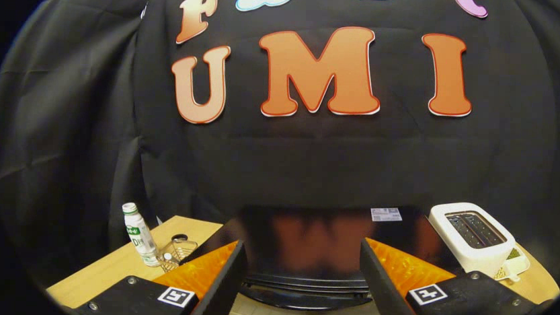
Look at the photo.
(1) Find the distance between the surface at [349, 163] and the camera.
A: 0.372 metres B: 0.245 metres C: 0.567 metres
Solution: C
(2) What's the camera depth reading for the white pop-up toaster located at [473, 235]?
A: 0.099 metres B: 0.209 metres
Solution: B
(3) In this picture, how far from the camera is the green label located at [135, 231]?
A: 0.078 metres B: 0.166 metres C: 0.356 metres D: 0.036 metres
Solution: C
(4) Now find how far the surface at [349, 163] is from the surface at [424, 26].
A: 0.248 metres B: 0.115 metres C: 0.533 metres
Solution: C
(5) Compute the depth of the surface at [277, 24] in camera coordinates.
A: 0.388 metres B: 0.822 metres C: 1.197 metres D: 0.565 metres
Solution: D
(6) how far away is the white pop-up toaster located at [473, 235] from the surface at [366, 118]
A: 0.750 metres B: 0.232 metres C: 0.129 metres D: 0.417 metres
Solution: D
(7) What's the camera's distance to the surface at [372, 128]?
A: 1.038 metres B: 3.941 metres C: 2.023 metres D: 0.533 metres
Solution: D
